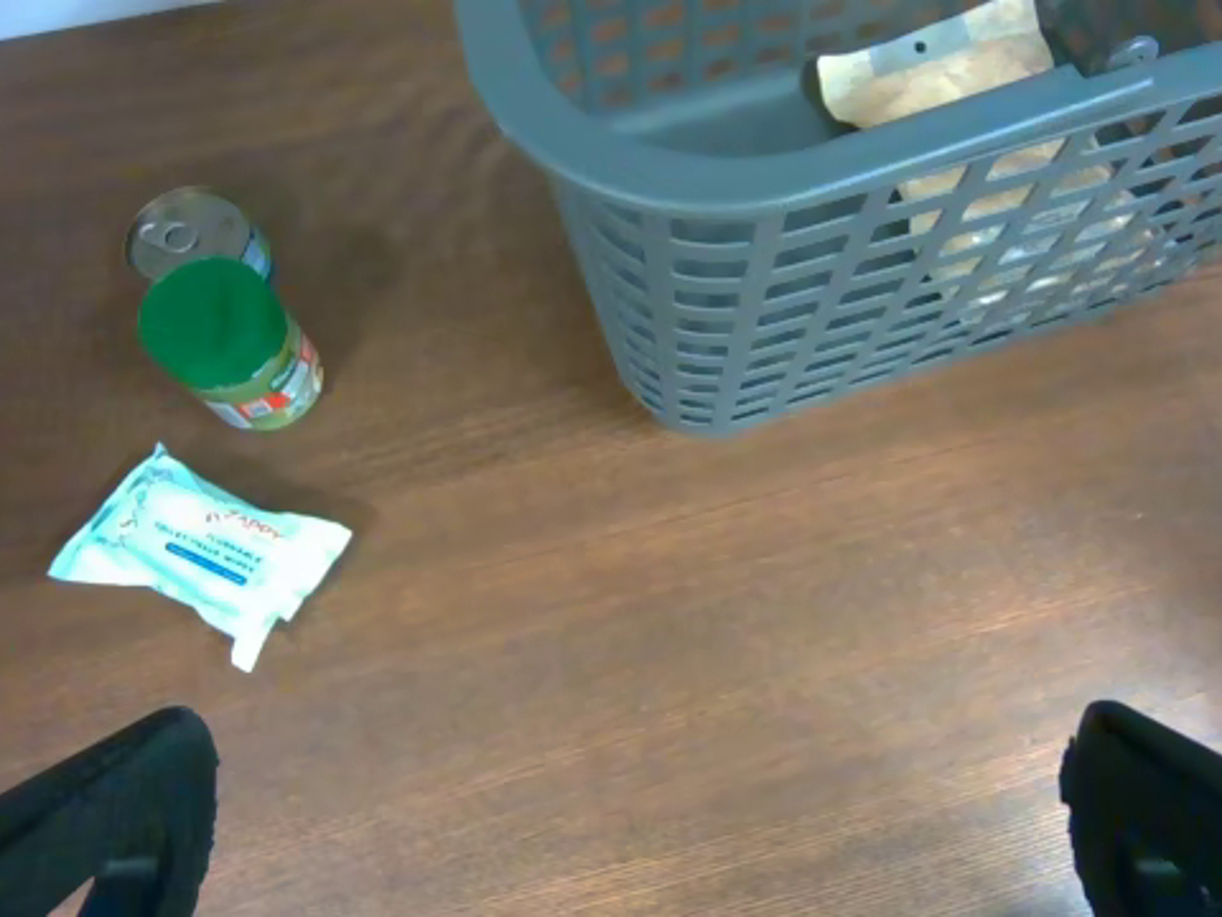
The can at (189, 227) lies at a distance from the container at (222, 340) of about 13.0 cm.
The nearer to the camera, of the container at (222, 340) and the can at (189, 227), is the container.
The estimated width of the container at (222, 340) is 6.1 cm.
